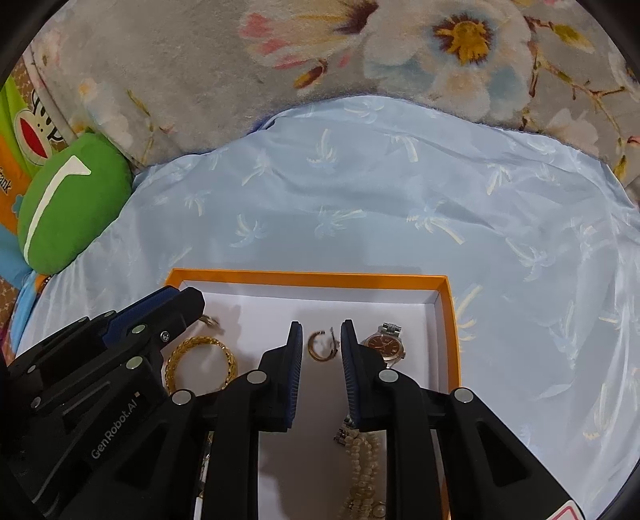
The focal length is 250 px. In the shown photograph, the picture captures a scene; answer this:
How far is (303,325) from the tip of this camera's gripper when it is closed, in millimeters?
40

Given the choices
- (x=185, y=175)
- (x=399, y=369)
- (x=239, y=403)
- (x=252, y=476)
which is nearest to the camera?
(x=252, y=476)

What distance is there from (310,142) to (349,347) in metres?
0.24

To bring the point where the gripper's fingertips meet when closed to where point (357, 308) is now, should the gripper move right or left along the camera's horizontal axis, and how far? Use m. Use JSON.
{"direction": "right", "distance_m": 0.023}

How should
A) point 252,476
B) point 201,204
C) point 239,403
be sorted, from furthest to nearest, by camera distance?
point 201,204
point 239,403
point 252,476

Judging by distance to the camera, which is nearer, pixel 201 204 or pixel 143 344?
pixel 143 344

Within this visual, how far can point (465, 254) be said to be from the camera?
0.582 ft

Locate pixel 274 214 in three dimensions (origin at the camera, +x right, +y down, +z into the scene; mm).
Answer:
(-47, -55, 242)

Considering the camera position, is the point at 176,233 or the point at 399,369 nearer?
the point at 399,369

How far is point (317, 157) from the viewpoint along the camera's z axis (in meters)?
0.25

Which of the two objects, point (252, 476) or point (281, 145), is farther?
point (281, 145)

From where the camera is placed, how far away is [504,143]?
8.26 inches

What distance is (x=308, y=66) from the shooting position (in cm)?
23.0

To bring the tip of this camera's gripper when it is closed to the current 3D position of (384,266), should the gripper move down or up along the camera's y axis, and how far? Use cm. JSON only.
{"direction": "up", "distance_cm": 3.9}

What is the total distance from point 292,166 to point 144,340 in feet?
0.77

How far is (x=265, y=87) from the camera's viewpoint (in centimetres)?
26.5

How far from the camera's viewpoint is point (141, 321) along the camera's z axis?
92 mm

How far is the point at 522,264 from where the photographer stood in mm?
159

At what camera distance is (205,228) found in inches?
9.67

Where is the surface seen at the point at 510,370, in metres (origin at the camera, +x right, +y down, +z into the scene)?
(0.125, 0.067, 0.118)

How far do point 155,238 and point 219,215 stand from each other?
93 millimetres

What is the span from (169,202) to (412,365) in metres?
0.34

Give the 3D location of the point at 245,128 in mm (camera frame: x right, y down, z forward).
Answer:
(-119, -220, 329)

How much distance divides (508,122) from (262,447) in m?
0.44

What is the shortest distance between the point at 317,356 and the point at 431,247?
123mm

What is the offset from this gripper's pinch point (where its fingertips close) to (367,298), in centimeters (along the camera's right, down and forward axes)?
(3.0, -1.7, 3.5)

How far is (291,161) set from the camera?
262 millimetres
